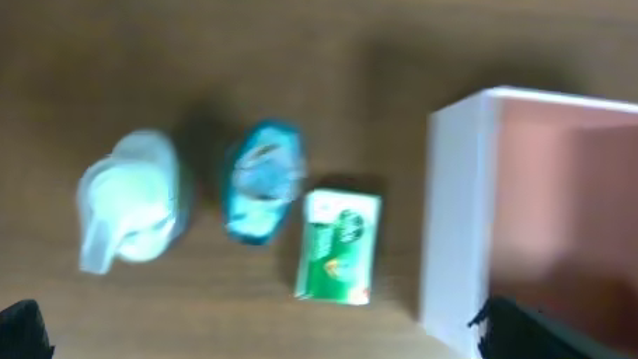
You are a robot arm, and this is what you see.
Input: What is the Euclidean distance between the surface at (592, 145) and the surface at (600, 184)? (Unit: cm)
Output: About 3.7cm apart.
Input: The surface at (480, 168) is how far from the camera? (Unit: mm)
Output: The depth is 335mm.
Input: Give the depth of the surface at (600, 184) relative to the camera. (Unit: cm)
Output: The camera is 44.4cm from the surface at (600, 184).
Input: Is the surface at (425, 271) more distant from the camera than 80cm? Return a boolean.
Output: False
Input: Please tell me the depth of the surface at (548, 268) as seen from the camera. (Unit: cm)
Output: About 43.2cm.
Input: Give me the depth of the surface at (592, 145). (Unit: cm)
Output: Looks like 44.3cm.
